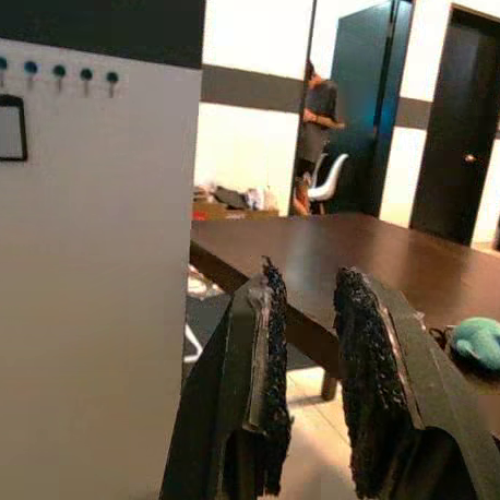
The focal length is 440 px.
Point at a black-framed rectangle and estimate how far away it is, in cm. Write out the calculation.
Location: (3, 126)
Edges: (0, 94), (6, 161)
Apparent size = √((6 − 0)² + (161 − 94)²) = 67 px
True size ≈ 9.3 cm
Distance from the camera = focal length × true size / apparent size = 440 × 9.3 / 67 = 61.1 cm
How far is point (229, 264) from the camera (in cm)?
77.3
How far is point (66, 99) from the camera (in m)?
0.65
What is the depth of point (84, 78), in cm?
65.4
